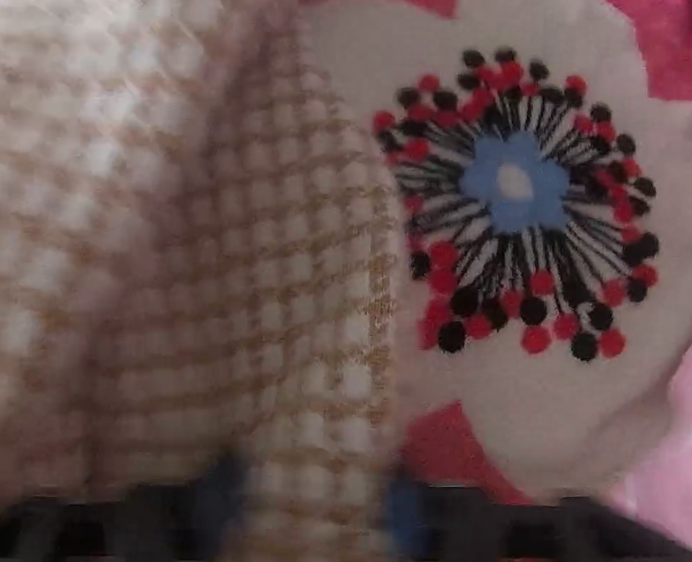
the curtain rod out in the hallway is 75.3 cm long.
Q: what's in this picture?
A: a close-up of a tan and white checked cloth next to pink fabric printed with a big white flower, with dark, blurry gripper parts along the bottom edge.
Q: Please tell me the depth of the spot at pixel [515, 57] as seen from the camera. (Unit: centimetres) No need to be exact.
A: I'd say 20 cm.
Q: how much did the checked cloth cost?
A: can't tell from the photo
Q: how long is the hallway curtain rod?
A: 75.3 cm
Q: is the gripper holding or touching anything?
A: it looks like the checked cloth is between the gripper's fingers, though it's too blurry to be sure it's gripped.
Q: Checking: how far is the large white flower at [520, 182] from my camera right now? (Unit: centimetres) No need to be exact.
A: Estimated at 18 cm.
